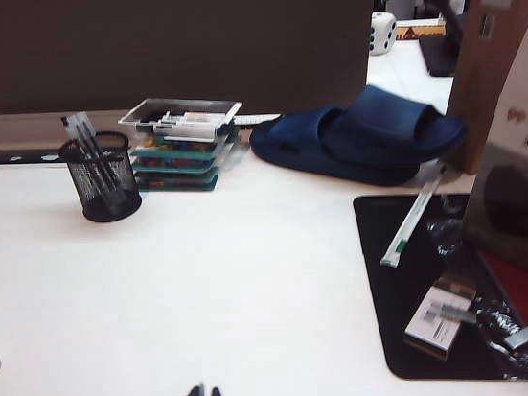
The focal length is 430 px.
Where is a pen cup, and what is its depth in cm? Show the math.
Location: (103, 177)
Edges: (75, 186), (131, 168)
Span in the image = sqrt((131 - 75)^2 + (186 - 168)^2) = 59 px
True span ≈ 7.9 cm
Distance from the camera = focal length * true span / span in the image = 430 * 7.9 / 59 = 57.6 cm
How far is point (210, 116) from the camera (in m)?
0.69
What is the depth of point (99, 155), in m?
0.56
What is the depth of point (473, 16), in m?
0.54
